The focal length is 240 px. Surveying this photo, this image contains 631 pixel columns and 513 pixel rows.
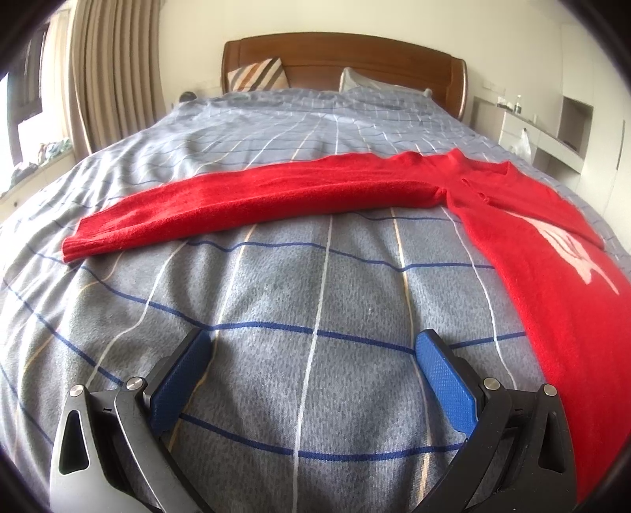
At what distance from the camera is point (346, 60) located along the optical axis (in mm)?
1197

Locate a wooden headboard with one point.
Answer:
(339, 51)

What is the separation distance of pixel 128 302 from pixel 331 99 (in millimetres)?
1243

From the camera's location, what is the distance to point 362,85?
1.172m

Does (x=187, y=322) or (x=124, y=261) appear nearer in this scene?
(x=187, y=322)

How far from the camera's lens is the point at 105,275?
4.59 inches

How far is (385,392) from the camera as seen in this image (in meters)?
0.076

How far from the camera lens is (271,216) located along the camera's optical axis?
15.1 centimetres

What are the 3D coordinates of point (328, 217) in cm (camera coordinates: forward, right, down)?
(16.4, 1.1, -3.1)

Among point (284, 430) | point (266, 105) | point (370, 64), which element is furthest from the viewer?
point (370, 64)

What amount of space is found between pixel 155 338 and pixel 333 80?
68.49 inches

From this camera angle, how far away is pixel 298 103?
90.9 cm

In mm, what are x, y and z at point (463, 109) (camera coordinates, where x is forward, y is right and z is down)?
(1273, 1117, -1128)

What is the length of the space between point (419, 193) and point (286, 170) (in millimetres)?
119

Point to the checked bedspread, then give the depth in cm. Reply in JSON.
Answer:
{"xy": [316, 283], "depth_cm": 11.7}

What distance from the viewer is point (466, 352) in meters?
0.085

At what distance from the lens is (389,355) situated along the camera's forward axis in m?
0.088

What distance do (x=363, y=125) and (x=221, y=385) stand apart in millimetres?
603

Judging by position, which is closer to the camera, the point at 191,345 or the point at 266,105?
the point at 191,345

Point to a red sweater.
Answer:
[552,300]
